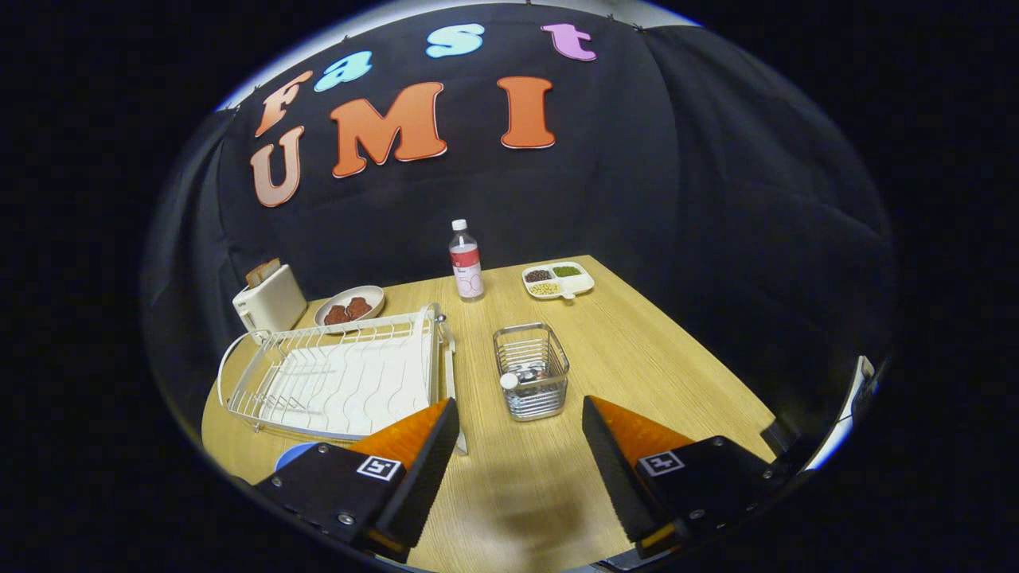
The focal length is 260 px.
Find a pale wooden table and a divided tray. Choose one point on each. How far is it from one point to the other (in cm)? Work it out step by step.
Pale wooden table: at (637, 358), depth: about 35.3 cm
Divided tray: at (559, 280), depth: about 56.4 cm
Offset in the image plane: about 17.2 cm
Depth offset = 56.4 - 35.3 = 21.1 cm
Straight-line distance = sqrt(offset in the image plane^2 + depth offset^2) = sqrt(17.2^2 + 21.1^2) = 27.2 cm
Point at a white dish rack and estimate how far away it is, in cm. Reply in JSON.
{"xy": [334, 373], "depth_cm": 34.7}
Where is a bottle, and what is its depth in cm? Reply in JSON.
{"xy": [467, 263], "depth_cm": 51.5}
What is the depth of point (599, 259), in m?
0.83
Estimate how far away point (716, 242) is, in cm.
60.1
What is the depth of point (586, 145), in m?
0.63
